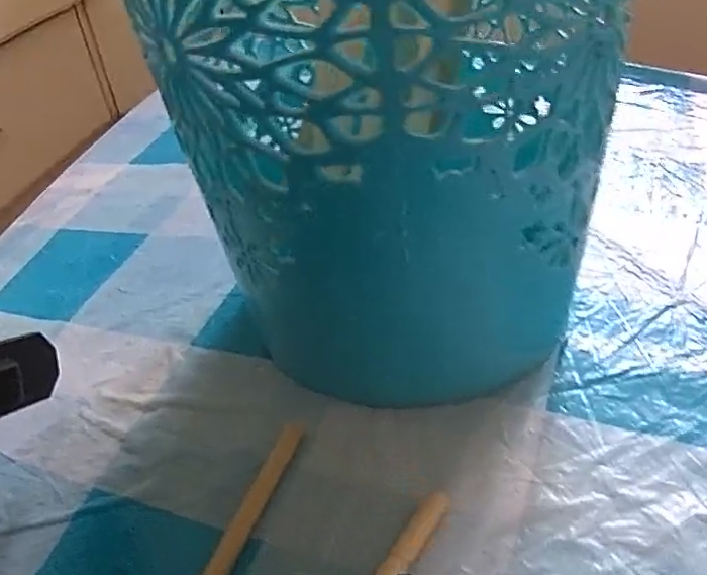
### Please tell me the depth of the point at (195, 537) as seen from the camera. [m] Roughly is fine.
0.14 meters

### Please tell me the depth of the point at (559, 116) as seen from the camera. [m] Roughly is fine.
0.11 meters

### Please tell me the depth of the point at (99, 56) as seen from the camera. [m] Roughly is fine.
1.34 meters

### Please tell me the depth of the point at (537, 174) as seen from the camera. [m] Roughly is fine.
0.12 meters

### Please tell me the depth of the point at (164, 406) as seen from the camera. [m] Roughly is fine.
0.17 meters

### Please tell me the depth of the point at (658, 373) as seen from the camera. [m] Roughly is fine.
0.16 meters

